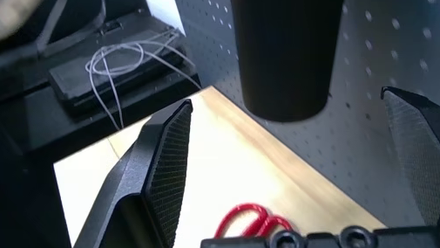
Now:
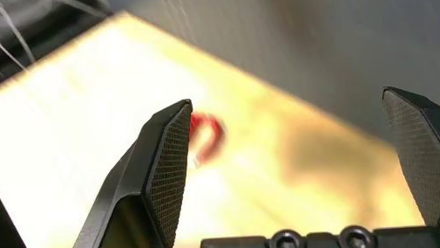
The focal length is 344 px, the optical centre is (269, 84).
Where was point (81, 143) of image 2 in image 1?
hidden
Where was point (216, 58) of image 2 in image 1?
[294, 151]
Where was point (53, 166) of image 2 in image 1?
hidden
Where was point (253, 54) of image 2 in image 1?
[335, 160]
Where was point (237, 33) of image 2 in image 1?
[323, 137]
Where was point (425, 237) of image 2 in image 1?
on the gripper
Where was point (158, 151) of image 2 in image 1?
on the gripper
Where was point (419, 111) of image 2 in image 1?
on the gripper
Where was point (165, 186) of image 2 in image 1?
on the gripper
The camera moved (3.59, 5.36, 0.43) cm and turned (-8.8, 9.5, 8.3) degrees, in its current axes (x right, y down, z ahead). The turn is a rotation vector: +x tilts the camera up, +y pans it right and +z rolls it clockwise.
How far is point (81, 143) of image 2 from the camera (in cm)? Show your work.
Match in image 1: hidden, so can't triangulate
Estimated depth: about 40.2 cm
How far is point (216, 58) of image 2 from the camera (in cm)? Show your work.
Match in image 1: (294, 151)
Lens distortion: small
Corrected for the turn = (294, 151) rotated by (8.8, -9.5, -8.3) degrees = (242, 97)
Parallax in y = 97 - 58 = 39 px
Pixels from centre = 97 - 84 = 13 px
Depth = (focal length * move down - pixels from centre * move ahead) / parallax = (344 * 5.36 - 13 * 0.43) / 39 = (1843.84 - 5.59) / 39 = 1838.25 / 39 = 47.1 cm
